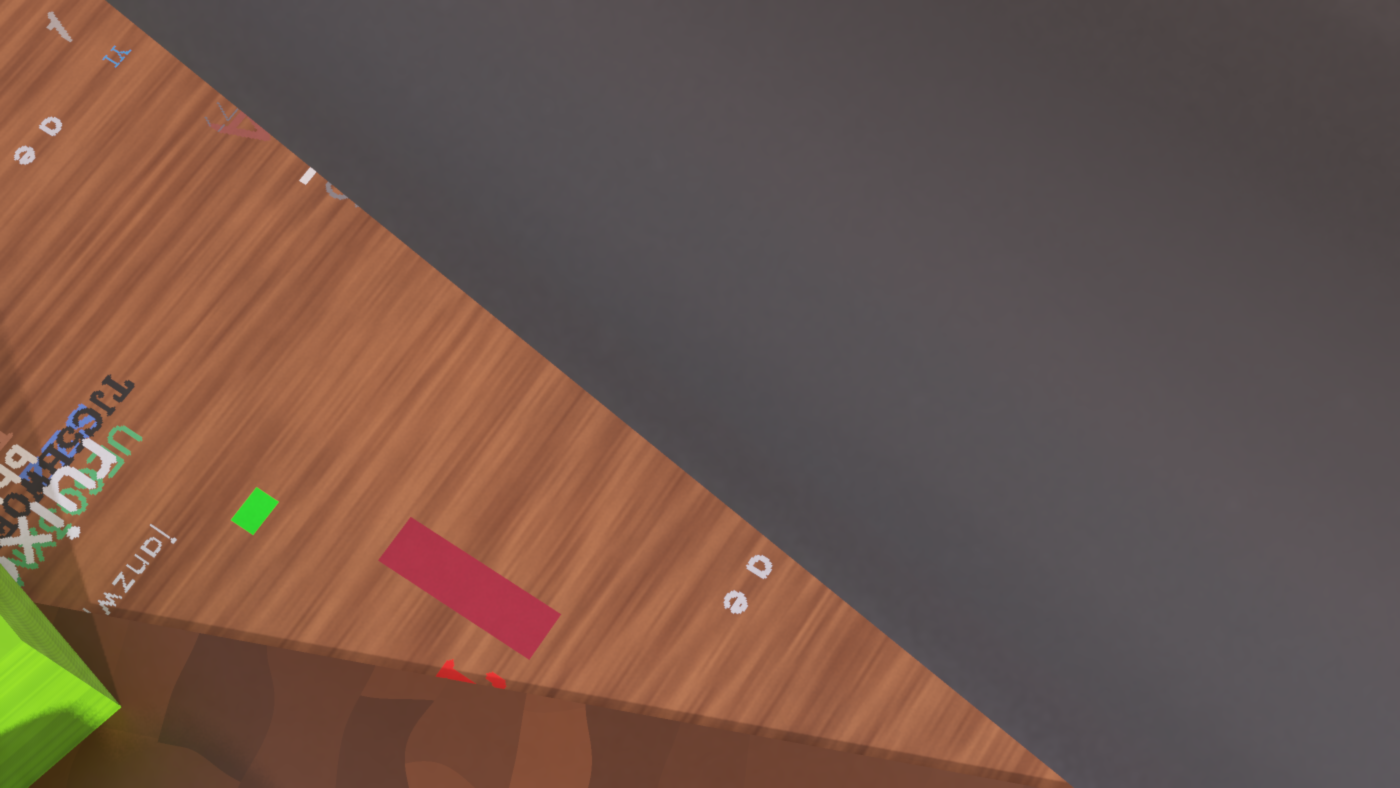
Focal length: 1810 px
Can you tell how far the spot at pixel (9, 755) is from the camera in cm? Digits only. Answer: 41.4
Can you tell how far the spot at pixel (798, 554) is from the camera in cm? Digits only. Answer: 14.7
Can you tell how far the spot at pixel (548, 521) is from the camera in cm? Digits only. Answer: 45.8
